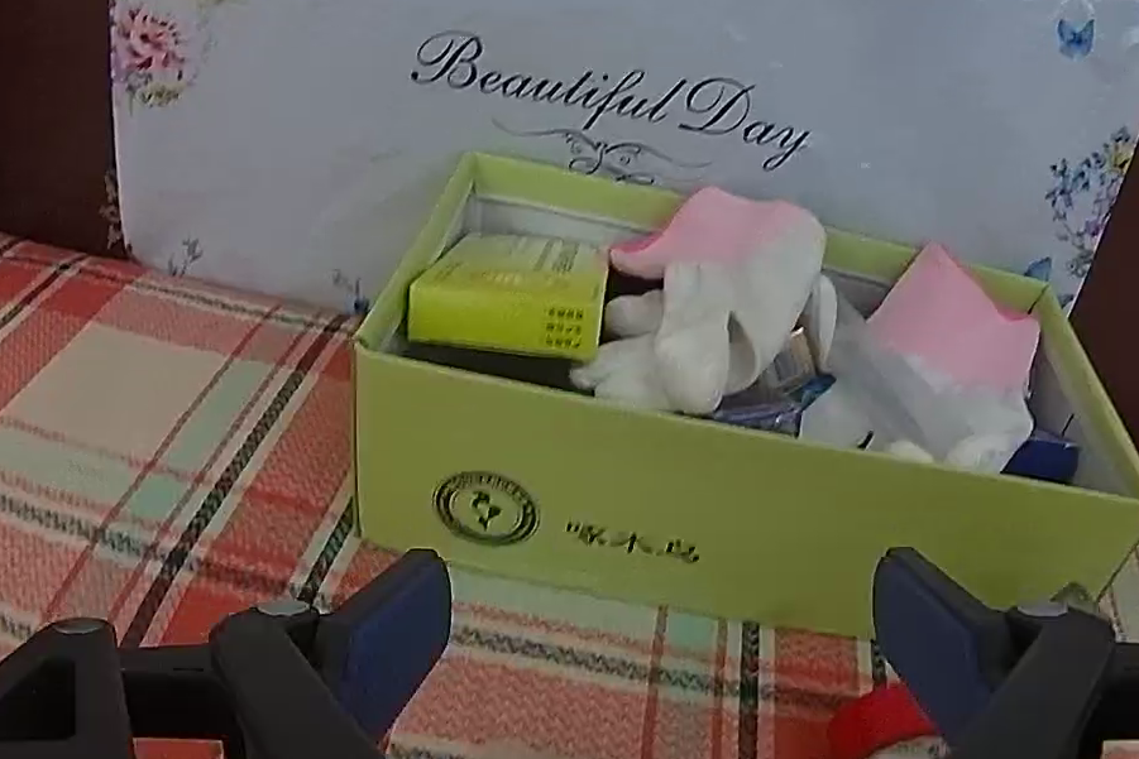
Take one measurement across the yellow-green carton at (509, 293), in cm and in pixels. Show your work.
Physical span: about 6.4 cm
Edge pixels: (413, 282), (603, 304)
Span in the image = sqrt((603 - 413)^2 + (304 - 282)^2) = 191 px
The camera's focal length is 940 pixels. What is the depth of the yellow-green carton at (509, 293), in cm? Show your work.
Distance = focal length * physical span / span in the image = 940 * 6.4 / 191 = 31.5 cm
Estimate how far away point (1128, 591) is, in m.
0.38
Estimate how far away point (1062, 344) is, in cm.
38.5
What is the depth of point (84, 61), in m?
0.38
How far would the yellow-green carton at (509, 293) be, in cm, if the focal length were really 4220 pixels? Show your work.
Distance = focal length * physical span / span in the image = 4220 * 6.4 / 191 = 141.4 cm
